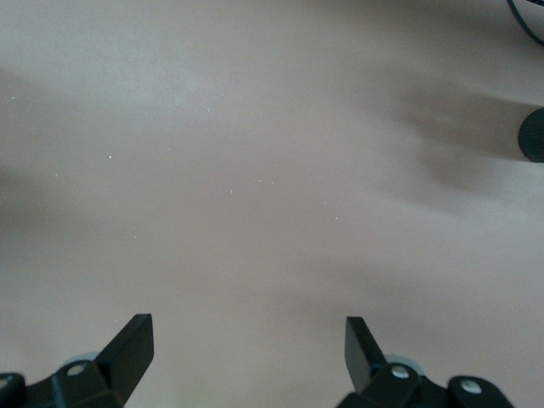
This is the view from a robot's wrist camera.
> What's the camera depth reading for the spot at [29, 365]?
Maybe 633 millimetres.
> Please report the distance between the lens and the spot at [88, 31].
The camera is 540 millimetres from the spot at [88, 31].
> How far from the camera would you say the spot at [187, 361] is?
The camera is 631 millimetres from the spot at [187, 361].
